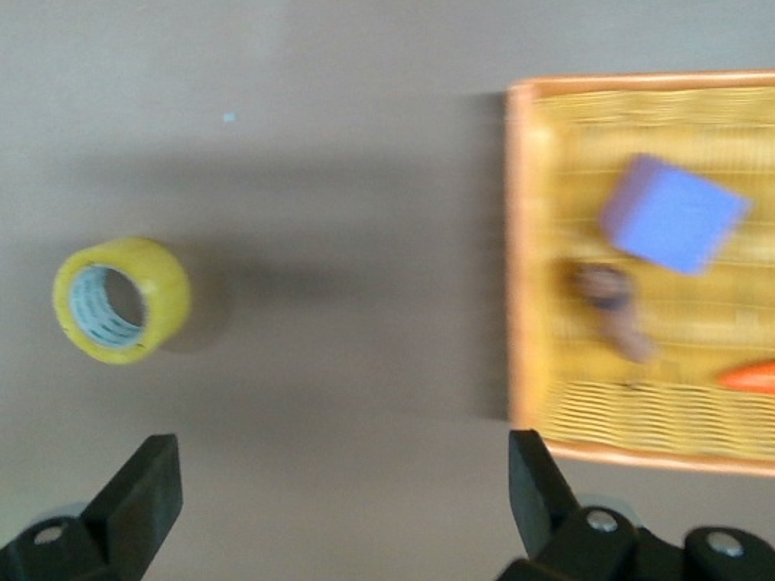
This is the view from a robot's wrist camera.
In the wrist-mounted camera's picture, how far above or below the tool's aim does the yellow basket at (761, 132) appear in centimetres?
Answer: Up: 10.7 cm.
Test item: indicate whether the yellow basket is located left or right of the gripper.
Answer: Right.
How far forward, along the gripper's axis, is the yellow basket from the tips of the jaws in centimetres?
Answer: Approx. 25.5 cm.
